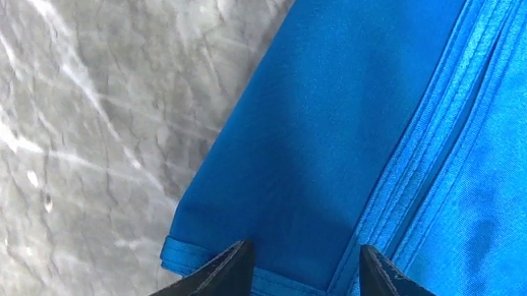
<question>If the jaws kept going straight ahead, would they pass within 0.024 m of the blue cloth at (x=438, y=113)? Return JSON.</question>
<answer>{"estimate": false}</answer>
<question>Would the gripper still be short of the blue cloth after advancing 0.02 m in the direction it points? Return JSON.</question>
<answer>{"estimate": true}</answer>
